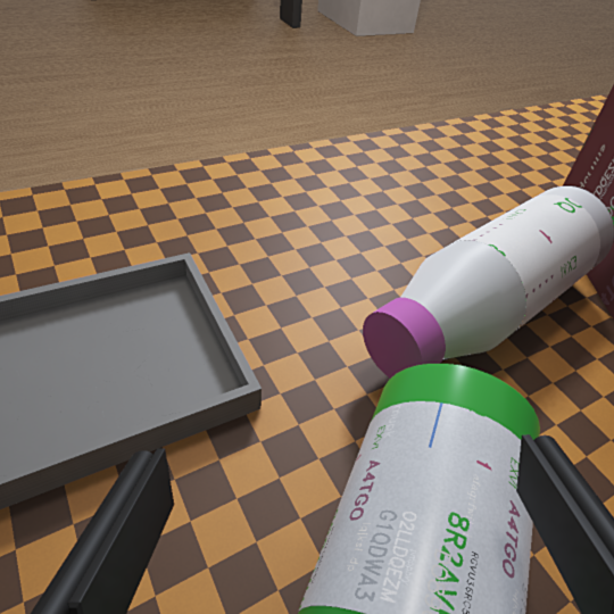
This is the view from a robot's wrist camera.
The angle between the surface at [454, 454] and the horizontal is 7°.
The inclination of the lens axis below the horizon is 45°.
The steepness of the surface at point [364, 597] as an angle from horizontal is 30°.
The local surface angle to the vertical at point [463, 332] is 24°.
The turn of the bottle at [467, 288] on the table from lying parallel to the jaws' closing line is 41°.
